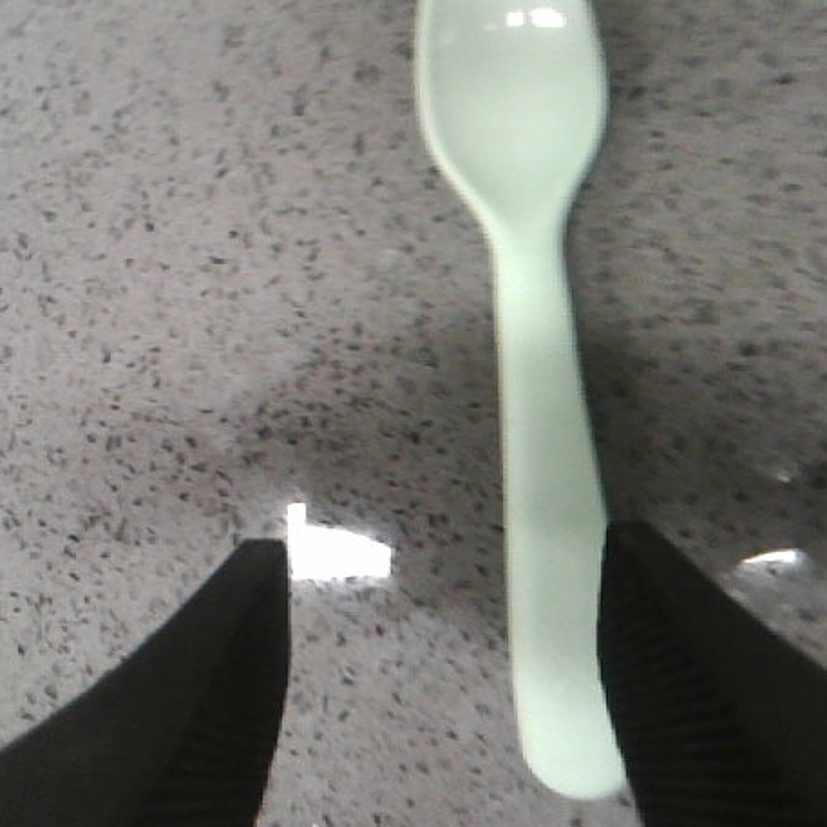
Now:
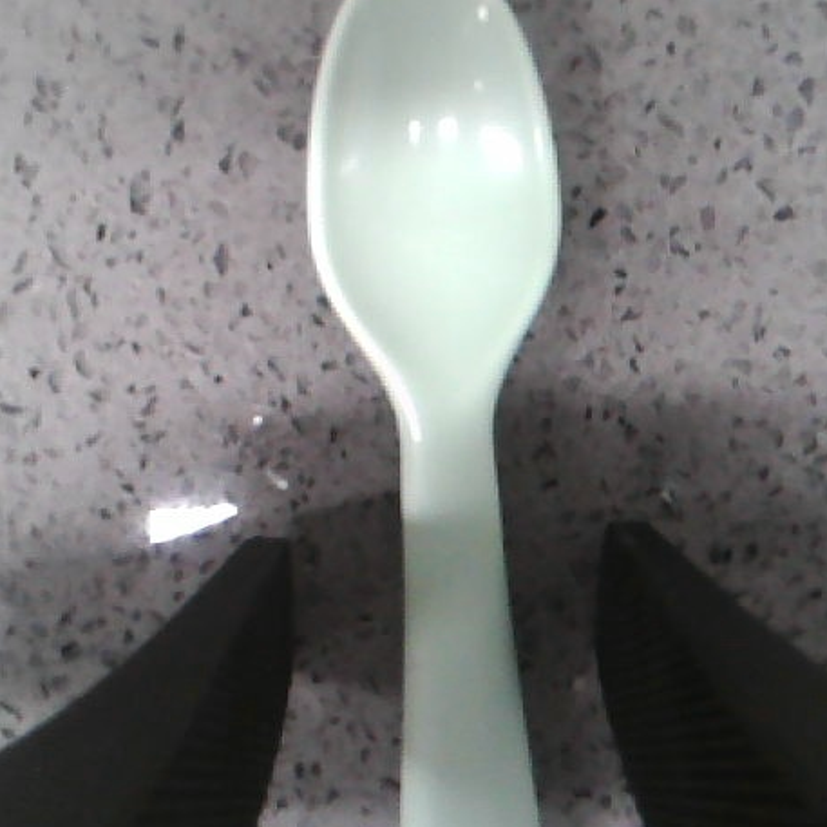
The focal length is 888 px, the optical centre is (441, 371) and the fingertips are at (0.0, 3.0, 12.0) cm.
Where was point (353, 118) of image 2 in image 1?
[450, 5]
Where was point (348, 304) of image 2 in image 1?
[447, 156]
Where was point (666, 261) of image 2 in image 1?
[693, 122]
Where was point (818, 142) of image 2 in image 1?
[809, 21]
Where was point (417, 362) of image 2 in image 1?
[502, 207]
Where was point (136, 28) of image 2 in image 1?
out of view
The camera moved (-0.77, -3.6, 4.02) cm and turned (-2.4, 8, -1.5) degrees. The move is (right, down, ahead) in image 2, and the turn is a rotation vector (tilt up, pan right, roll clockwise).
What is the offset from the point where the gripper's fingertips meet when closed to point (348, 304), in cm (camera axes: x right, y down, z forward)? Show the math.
In image 1: (447, 156)
Lens distortion: small
With the camera's turn undone = (447, 156) rotated by (2.4, -8, 1.5) degrees = (328, 113)
Disparity in y = 113 - 304 = -191 px
Pixels from centre = 113 - 371 = -258 px
Depth = (focal length * move down - pixels from centre * move ahead) / disparity = (888 * (-3.6) - (-258) * 4.02) / (-191) = (-3196.8 - (-1037.16)) / (-191) = -2159.64 / (-191) = 11.3 cm
Right of the camera = (x - centre x) * depth / focal length = (348 - 441) * 11.3 / 888 = -1.2 cm
Down from the camera = (y - centre y) * depth / focal length = (304 - 371) * 11.3 / 888 = -0.9 cm
Offset = (right, down, depth) - fingertips = (-1.2, -0.9, 11.3) - (0.0, 3.0, 12.0) = (-1.2, -3.9, -0.7) cm
Would closing now pinch that exact spot? no
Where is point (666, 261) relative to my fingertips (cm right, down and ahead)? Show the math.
In image 1: (693, 122)
Lens distortion: small
With the camera's turn undone = (693, 122) rotated by (2.4, -8, 1.5) degrees = (572, 94)
Disparity in y = 94 - 261 = -167 px
Pixels from centre = 94 - 371 = -277 px
Depth = (focal length * move down - pixels from centre * move ahead) / disparity = (888 * (-3.6) - (-277) * 4.02) / (-167) = (-3196.8 - (-1113.54)) / (-167) = -2083.26 / (-167) = 12.5 cm
Right of the camera = (x - centre x) * depth / focal length = (666 - 441) * 12.5 / 888 = 3.2 cm
Down from the camera = (y - centre y) * depth / focal length = (261 - 371) * 12.5 / 888 = -1.5 cm
Offset = (right, down, depth) - fingertips = (3.2, -1.5, 12.5) - (0.0, 3.0, 12.0) = (3.2, -4.5, 0.5) cm
Would closing now pinch that exact spot? no
